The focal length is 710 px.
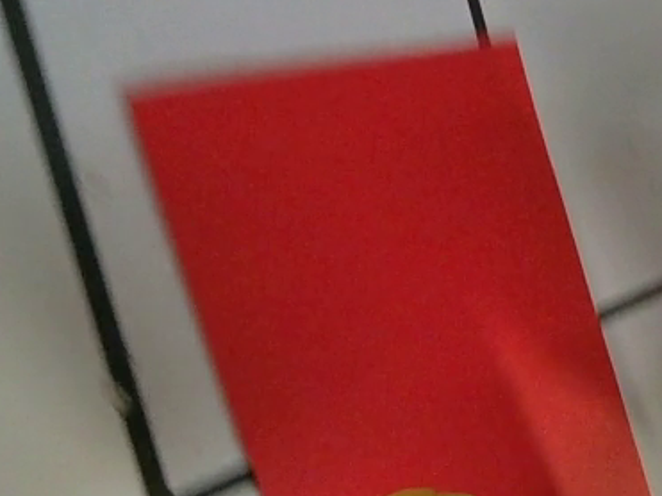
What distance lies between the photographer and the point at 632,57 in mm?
195

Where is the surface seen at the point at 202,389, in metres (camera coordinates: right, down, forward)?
(-0.022, 0.025, 0.125)

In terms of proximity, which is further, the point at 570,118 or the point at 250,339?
the point at 570,118

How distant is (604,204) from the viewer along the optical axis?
0.592ft

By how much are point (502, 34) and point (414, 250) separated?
0.06m

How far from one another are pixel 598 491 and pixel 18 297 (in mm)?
136

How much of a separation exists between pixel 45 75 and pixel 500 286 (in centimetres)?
10.0

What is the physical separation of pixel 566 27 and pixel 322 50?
0.249 ft

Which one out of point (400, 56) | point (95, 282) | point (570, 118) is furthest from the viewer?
point (570, 118)

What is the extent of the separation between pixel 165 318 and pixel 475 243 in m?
0.07

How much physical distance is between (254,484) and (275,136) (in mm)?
65

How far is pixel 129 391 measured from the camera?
4.71 inches

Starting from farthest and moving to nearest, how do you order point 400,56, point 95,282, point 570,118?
point 570,118
point 400,56
point 95,282

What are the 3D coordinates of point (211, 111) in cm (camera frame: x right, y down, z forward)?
(-2.1, -2.5, 13.3)

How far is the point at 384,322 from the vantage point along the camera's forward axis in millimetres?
144

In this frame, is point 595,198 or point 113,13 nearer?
point 113,13

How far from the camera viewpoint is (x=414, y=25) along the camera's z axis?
15.9cm

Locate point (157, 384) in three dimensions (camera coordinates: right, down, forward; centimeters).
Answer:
(-2.9, 2.3, 12.2)

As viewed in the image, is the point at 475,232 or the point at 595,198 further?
the point at 595,198

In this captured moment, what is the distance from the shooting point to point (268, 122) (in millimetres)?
138

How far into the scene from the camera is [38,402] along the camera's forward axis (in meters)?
0.11

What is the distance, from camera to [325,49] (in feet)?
0.48

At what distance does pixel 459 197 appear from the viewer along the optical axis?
15.8 centimetres
